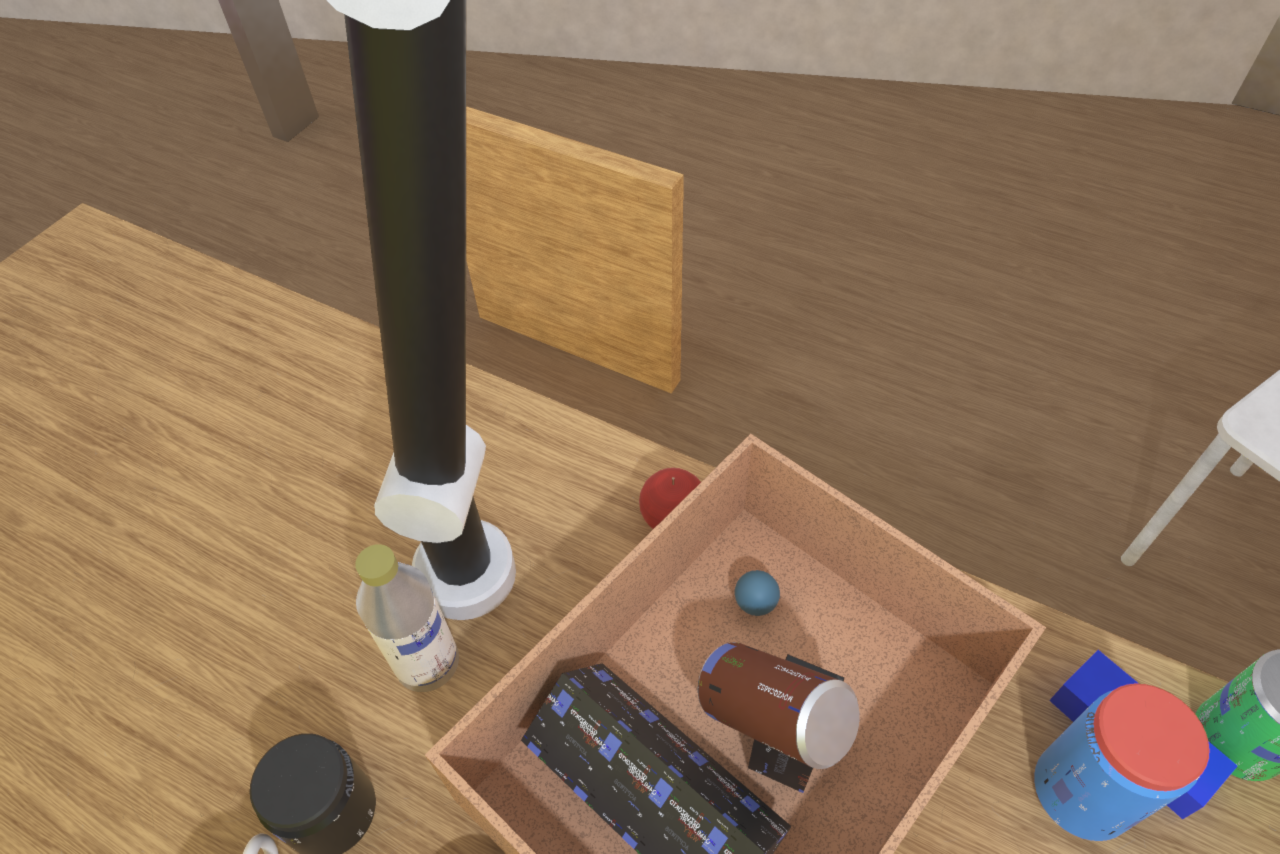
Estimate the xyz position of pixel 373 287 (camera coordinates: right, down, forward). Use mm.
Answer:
(-717, -375, 2466)

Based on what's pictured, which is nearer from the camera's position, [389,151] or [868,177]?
[389,151]

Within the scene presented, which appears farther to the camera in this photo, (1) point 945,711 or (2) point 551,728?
(1) point 945,711

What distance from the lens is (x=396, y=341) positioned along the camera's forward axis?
1.960ft

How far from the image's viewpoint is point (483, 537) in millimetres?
855

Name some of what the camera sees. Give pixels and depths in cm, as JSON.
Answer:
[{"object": "bottle", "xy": [405, 620], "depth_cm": 73.9}, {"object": "jar", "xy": [1121, 762], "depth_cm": 64.9}]

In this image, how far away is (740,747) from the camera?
804mm

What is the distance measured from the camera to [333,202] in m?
2.688

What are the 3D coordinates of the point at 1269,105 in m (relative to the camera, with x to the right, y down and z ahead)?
(1.936, -0.989, 2.818)

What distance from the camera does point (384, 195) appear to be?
0.500 m

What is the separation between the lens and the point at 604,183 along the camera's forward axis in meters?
1.805

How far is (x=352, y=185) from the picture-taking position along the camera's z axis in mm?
2734

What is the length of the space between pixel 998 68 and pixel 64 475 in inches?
112.35

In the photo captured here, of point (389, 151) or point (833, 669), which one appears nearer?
point (389, 151)

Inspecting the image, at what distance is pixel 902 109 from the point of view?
2897 mm

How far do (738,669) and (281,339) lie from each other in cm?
71.5

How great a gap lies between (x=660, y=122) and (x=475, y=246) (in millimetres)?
1005

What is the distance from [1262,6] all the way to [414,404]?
3.020 meters
